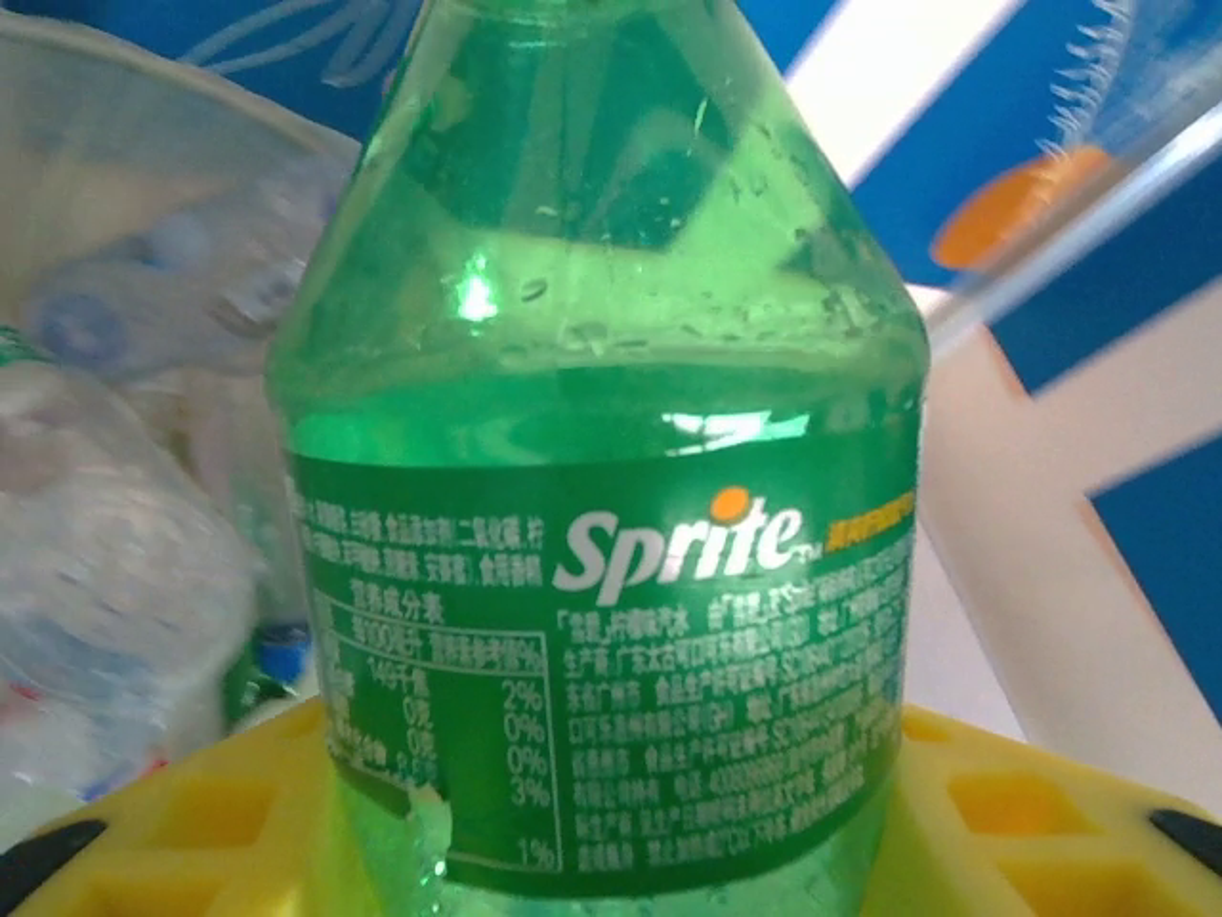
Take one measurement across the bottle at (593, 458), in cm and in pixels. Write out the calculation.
Physical size ≈ 5.3 cm
Opposite edges: (289, 458), (915, 458)
Size in the image = 915 - 289 = 626 px
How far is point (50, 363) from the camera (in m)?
0.29
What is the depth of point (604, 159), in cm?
6.1
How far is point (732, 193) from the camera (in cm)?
6.1
